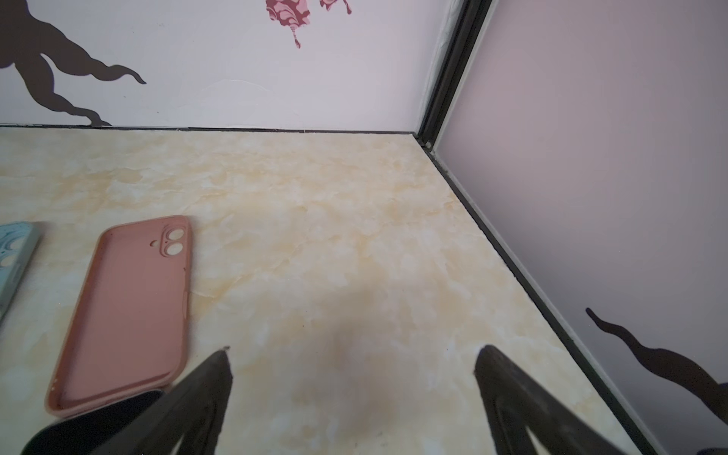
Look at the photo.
Which is further off, the pink case at (x=129, y=311) or the counter at (x=334, y=236)? Answer in a sentence. Of the pink case at (x=129, y=311) and the counter at (x=334, y=236), the one with the larger depth is the counter.
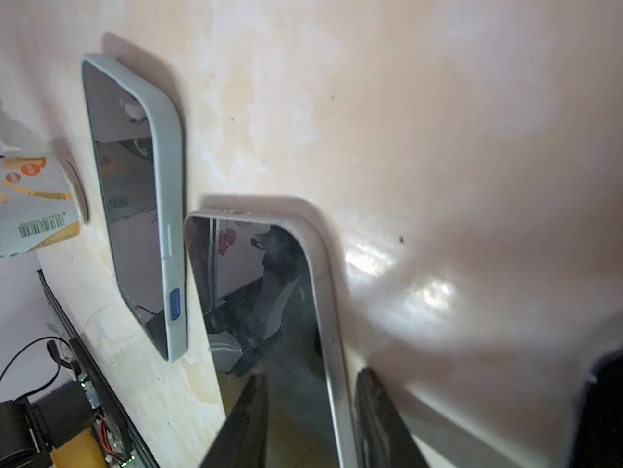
Which is further off, the phone at (x=277, y=289) or pixel (x=329, y=153)? Answer in a sentence. Of the phone at (x=277, y=289) and pixel (x=329, y=153), the one with the larger depth is the phone at (x=277, y=289).
